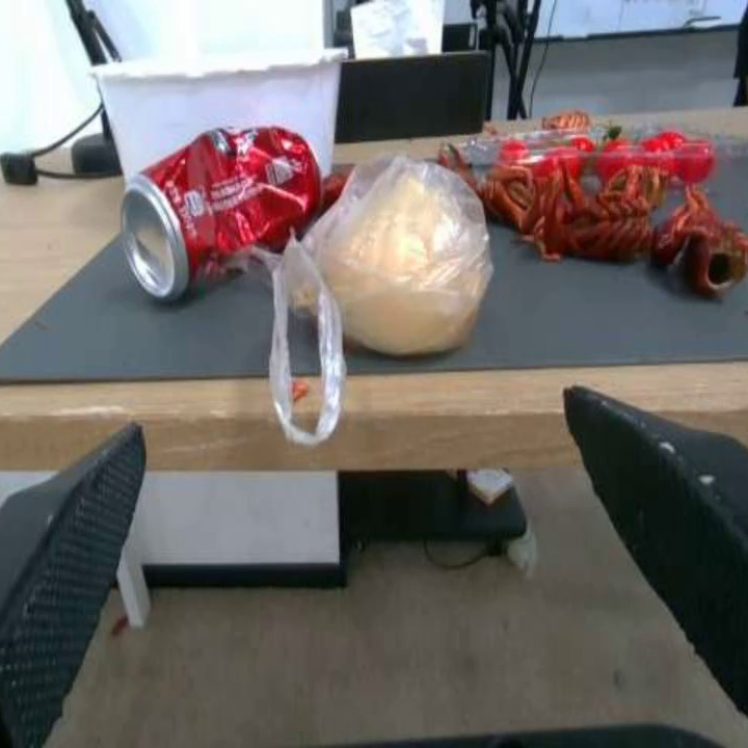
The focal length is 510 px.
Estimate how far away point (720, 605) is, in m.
0.076
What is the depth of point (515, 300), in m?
0.292
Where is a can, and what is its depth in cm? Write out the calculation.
Position in the image: (232, 193)
Endpoints: (124, 246), (315, 157)
Span in pixels = sqrt((315 - 124)^2 + (246 - 157)^2) = 211 px
True span: about 14.3 cm
Distance = focal length * true span / span in pixels = 510 * 14.3 / 211 = 34.6 cm
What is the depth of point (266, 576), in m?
1.170
